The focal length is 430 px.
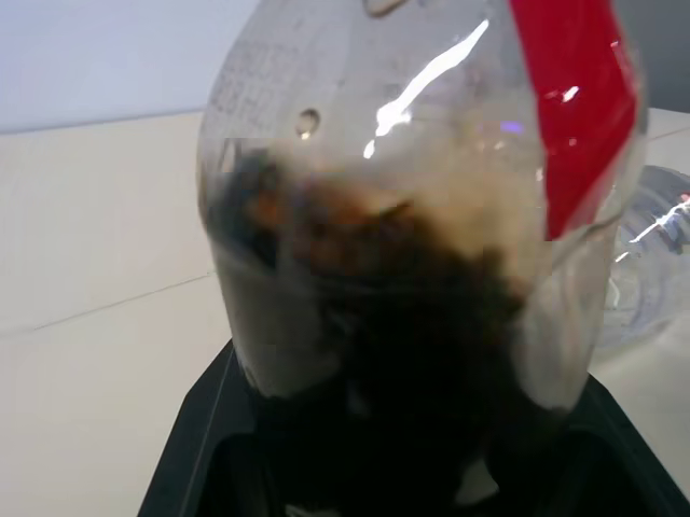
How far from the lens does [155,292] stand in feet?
0.722

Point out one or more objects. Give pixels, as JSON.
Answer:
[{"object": "wine glass", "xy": [647, 270]}, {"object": "drink", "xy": [399, 324]}, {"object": "red label", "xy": [568, 102]}]

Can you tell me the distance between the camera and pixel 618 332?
19.6 cm

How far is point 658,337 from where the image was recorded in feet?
0.636

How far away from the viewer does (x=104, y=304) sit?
0.695 ft

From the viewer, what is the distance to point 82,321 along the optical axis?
20.1cm

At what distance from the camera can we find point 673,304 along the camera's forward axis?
21.0cm

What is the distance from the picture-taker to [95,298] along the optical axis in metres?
0.215

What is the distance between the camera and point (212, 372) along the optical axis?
7.4cm
